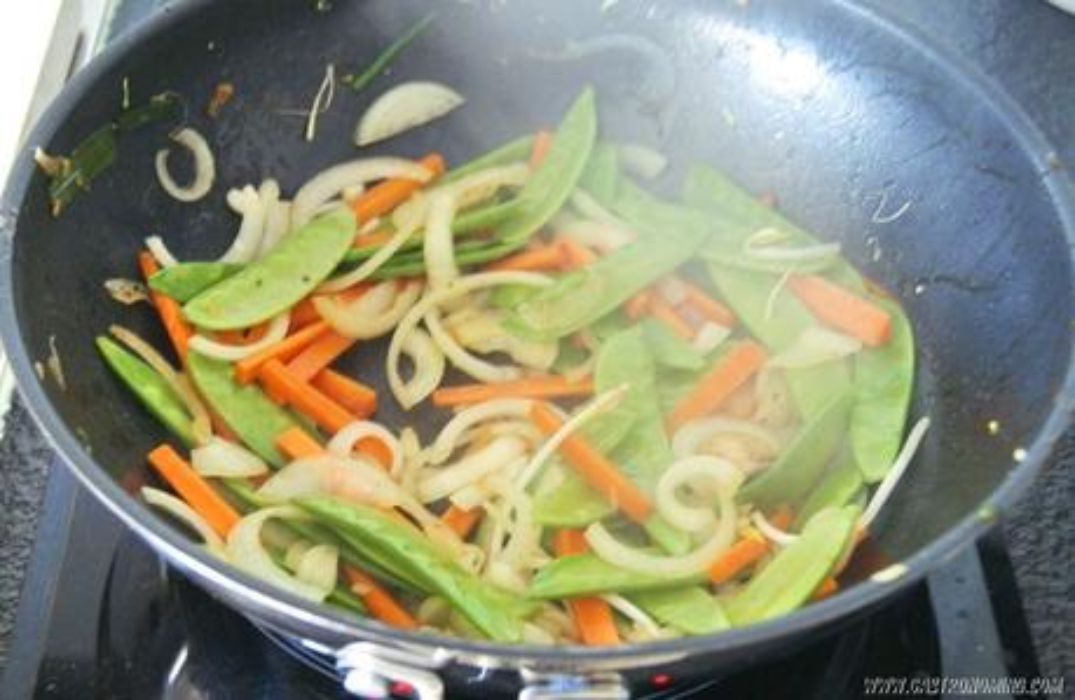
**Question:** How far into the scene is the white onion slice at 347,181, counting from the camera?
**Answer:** Maybe 66.1 cm.

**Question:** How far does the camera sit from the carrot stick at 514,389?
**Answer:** Somewhere near 61.9 cm.

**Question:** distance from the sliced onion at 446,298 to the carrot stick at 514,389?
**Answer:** Close to 4.1 cm.

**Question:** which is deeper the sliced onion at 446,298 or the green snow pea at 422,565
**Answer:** The sliced onion is deeper.

